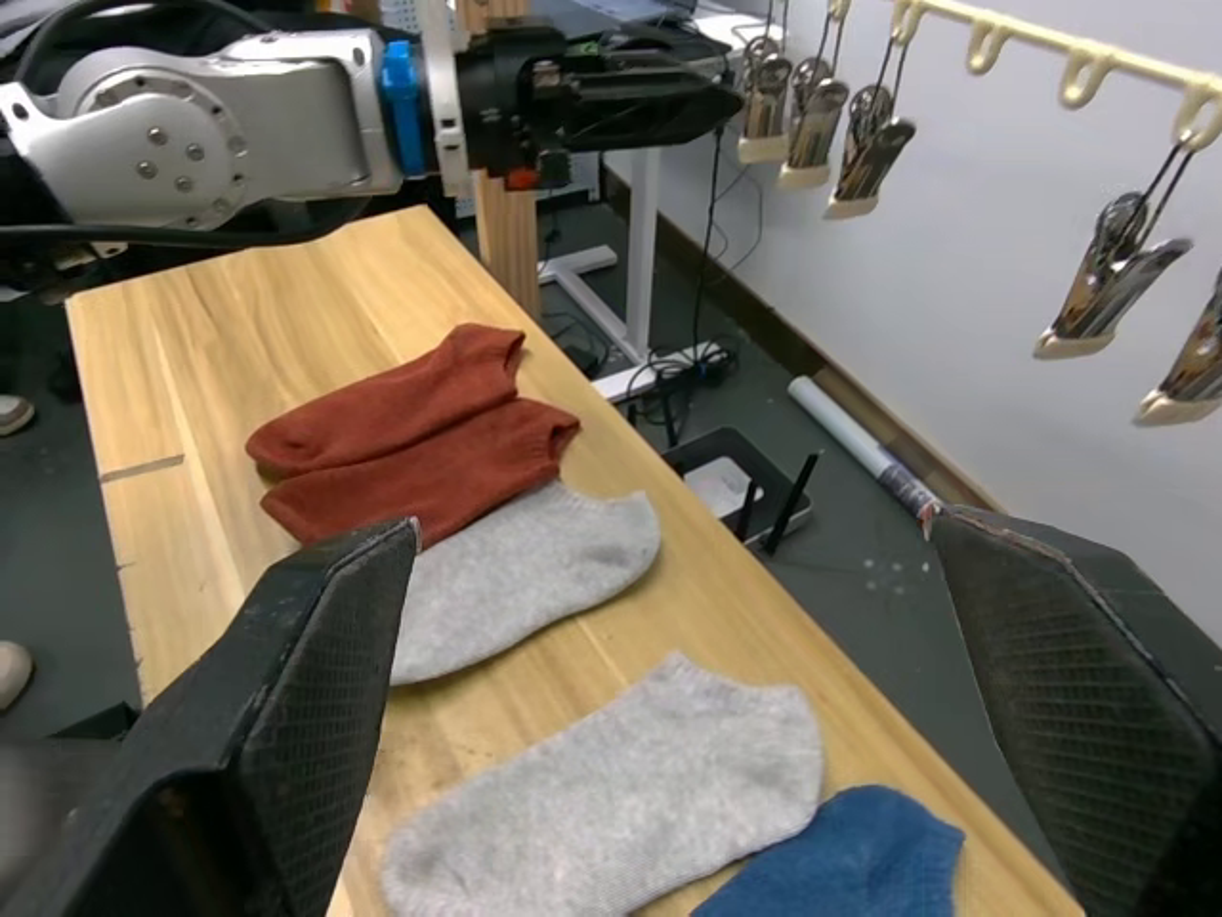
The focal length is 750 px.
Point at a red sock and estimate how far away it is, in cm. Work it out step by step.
Location: (371, 419)
Opposite edges: (266, 471), (522, 343)
Size in the image = √((522 − 266)² + (471 − 343)²) = 286 px
Physical size ≈ 19.1 cm
Depth = focal length × physical size ÷ size in the image = 750 × 19.1 ÷ 286 = 50.1 cm
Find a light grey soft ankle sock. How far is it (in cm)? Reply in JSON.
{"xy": [558, 553], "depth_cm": 40.1}
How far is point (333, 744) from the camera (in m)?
0.074
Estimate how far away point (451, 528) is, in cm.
41.1
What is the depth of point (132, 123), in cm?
25.2
